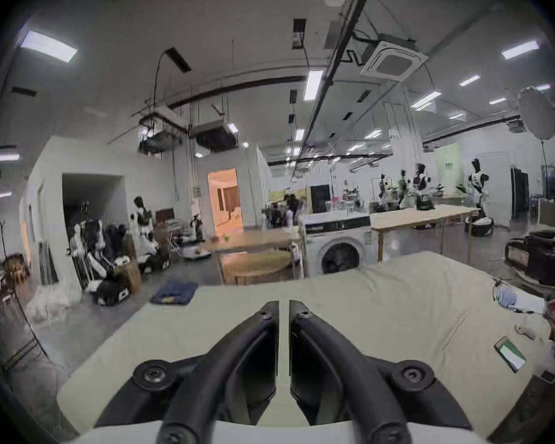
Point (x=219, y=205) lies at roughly six hundred sixty-four centimetres from the camera.
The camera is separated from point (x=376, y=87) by five hundred ten centimetres.
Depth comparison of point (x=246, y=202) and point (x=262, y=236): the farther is point (x=246, y=202).
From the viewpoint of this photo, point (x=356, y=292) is seventy-eight centimetres away.
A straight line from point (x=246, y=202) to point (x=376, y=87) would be seven hundred six centimetres long.
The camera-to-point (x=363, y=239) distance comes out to one hundred forty centimetres.
